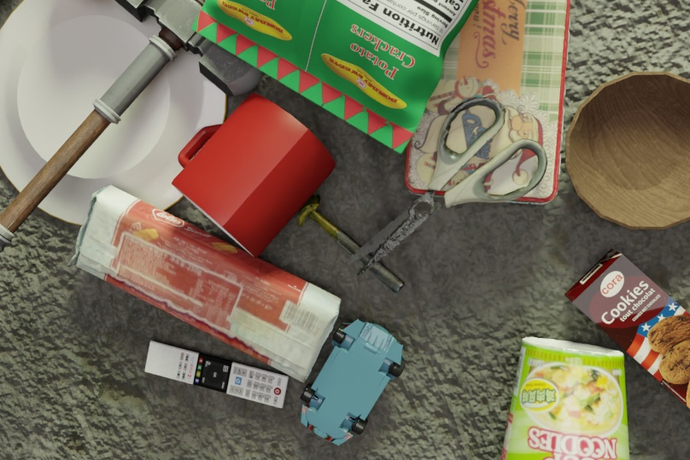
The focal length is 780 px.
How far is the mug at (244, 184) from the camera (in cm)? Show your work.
Opposite edges: (295, 117), (206, 217)
Actual span ≈ 10.6 cm
Span in the image = sqrt((295 - 206)^2 + (217 - 117)^2) = 134 px
Distance = focal length * actual span / span in the image = 780 * 10.6 / 134 = 61.7 cm
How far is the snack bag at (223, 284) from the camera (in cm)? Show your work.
Opposite edges: (85, 220), (326, 341)
Actual span ≈ 22.5 cm
Span in the image = sqrt((326 - 85)^2 + (341 - 220)^2) = 270 px
Distance = focal length * actual span / span in the image = 780 * 22.5 / 270 = 65.0 cm
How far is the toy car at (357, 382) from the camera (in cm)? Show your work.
Opposite edges: (384, 328), (314, 433)
Actual span ≈ 10.3 cm
Span in the image = sqrt((384 - 314)^2 + (433 - 328)^2) = 126 px
Distance = focal length * actual span / span in the image = 780 * 10.3 / 126 = 63.8 cm
